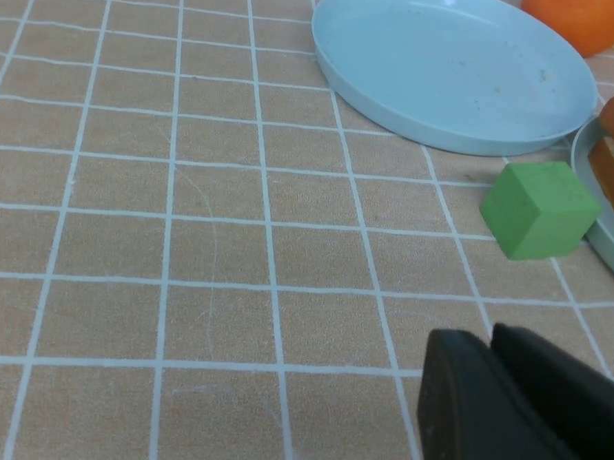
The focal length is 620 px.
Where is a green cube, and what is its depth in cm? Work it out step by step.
Location: (538, 209)
Opposite edges: (503, 169), (570, 251)
Apparent span = sqrt((570 - 503)**2 + (251 - 169)**2) = 106 px
Actual span ~ 5.3 cm
Distance from the camera = focal length * actual span / apparent span = 620 * 5.3 / 106 = 31.0 cm
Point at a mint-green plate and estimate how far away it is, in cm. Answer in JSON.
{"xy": [606, 235], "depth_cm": 30.5}
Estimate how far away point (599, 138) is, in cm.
37.3
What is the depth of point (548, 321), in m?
0.28
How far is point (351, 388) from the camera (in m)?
0.25
